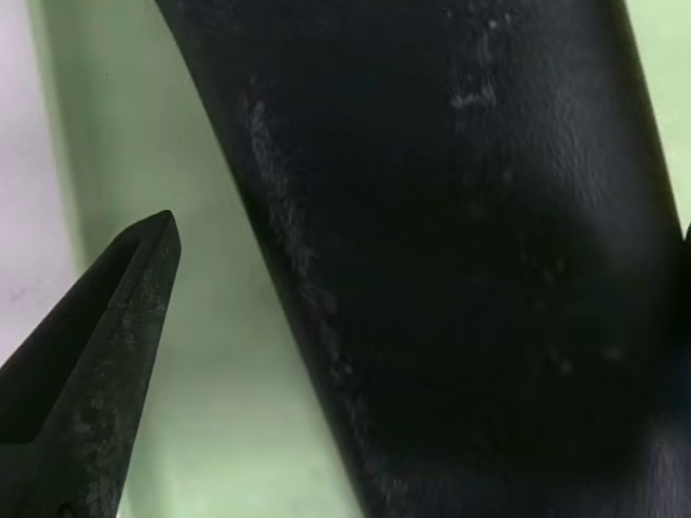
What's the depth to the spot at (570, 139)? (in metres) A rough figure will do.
0.10m
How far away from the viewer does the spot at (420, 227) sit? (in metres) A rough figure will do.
0.11m
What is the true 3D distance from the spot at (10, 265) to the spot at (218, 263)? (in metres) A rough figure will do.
0.05m
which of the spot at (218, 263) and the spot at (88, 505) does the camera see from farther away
the spot at (218, 263)
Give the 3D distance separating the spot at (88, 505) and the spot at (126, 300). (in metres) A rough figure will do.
0.03m
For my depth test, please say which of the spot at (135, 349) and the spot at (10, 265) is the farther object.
the spot at (10, 265)
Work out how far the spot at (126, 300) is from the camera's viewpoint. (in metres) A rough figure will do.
0.10m
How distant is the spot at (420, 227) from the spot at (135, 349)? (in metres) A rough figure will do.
0.05m
